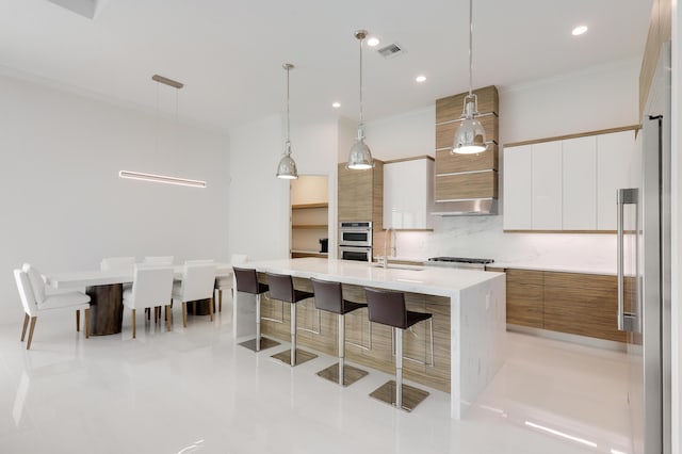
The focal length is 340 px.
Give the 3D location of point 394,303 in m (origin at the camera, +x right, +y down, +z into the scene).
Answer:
(0.40, 0.56, 2.49)

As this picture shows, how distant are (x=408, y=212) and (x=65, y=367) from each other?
4601 mm

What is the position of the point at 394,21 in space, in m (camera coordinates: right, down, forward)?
(0.53, -2.01, 3.30)

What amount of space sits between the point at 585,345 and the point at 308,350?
318 cm

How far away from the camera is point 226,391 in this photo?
2.79 metres

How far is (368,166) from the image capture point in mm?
3516

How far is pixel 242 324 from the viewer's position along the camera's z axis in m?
4.20

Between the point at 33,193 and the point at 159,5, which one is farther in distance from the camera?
the point at 33,193

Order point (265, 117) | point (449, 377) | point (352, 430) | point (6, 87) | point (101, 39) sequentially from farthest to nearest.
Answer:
point (265, 117) > point (6, 87) > point (101, 39) > point (449, 377) > point (352, 430)

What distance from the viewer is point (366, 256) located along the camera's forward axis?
5594mm

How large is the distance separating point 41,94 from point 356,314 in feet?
17.8

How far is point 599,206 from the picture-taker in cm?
389

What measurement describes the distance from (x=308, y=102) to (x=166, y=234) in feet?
11.6

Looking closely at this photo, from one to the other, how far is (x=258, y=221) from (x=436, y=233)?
11.0 ft

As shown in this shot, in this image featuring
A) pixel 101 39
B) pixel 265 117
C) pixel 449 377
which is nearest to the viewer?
pixel 449 377

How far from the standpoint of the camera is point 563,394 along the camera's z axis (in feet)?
9.07

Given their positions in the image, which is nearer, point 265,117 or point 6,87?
point 6,87

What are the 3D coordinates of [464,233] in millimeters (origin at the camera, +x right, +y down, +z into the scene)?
(1910, 108, 5234)

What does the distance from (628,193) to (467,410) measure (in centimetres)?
181

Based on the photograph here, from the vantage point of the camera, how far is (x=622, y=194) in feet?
5.90

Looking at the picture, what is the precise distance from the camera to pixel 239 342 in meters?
3.98

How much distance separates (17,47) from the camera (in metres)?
3.89

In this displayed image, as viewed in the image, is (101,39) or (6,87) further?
(6,87)
